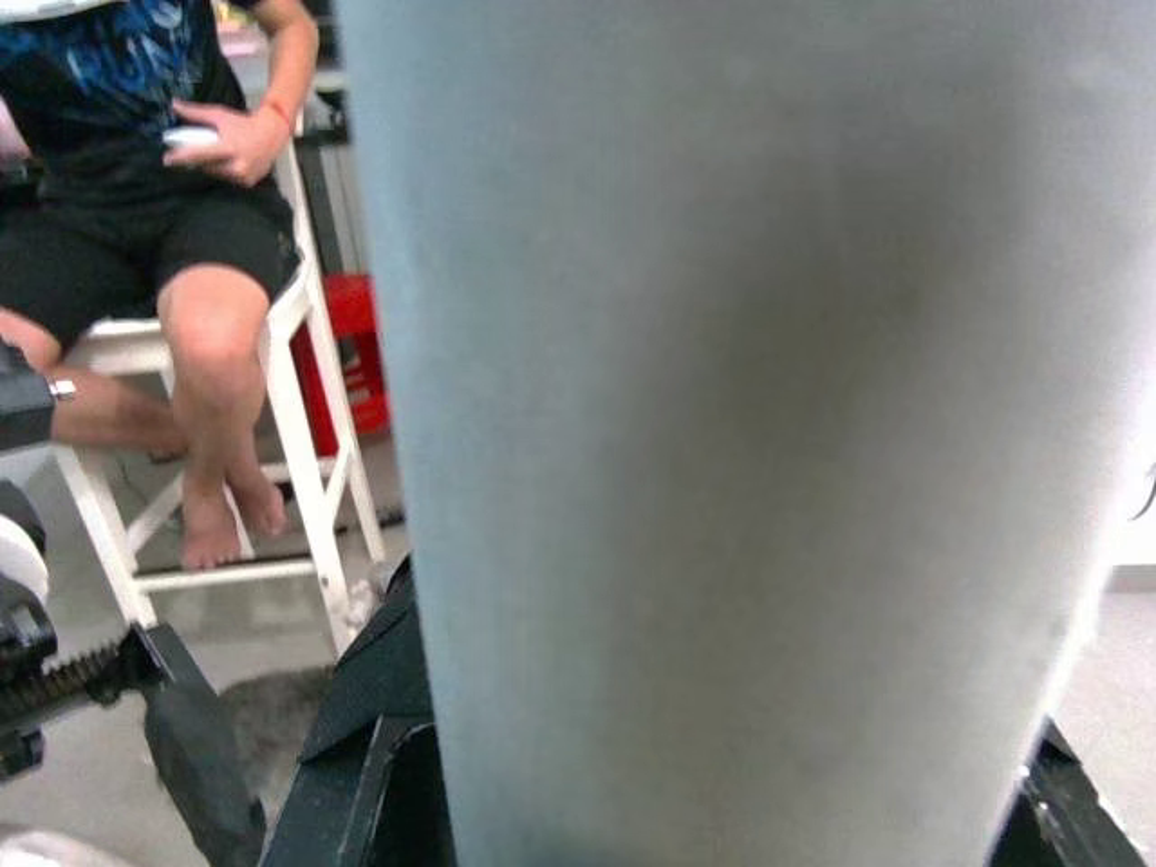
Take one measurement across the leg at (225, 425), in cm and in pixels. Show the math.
Actual size ≈ 36.4 cm
Edge pixels: (208, 264), (239, 553)
Size in pixels = √((239 − 208)² + (553 − 264)²) = 291 px
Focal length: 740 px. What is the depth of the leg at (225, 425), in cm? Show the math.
Distance = focal length × actual size ÷ size in pixels = 740 × 36.4 ÷ 291 = 92.6 cm
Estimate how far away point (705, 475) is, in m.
0.047
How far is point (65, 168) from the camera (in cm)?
95.3
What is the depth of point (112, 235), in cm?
97.5
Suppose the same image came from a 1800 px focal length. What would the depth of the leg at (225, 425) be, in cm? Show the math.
Distance = focal length × actual size ÷ size in pixels = 1800 × 36.4 ÷ 291 = 225.2 cm
